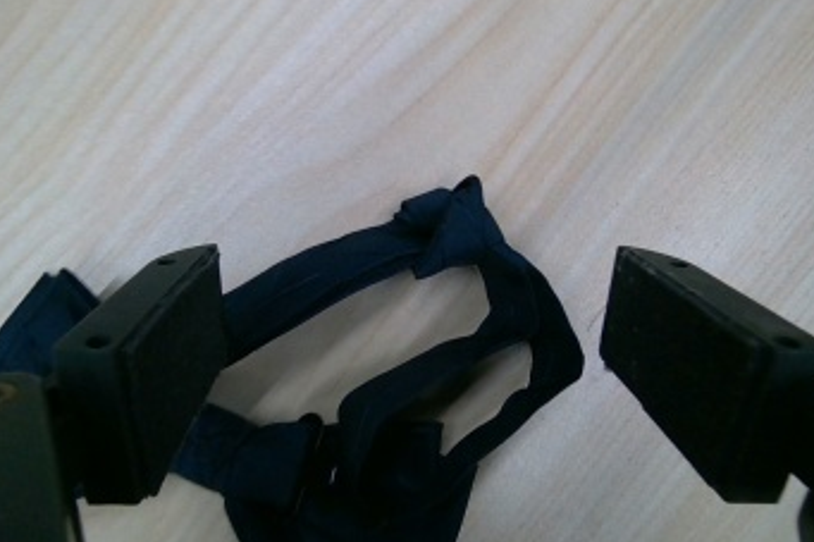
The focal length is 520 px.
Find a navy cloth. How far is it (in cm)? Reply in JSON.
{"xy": [344, 490], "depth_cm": 11.7}
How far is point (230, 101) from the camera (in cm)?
13.7
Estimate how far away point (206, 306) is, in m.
0.09
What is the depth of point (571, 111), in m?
0.14
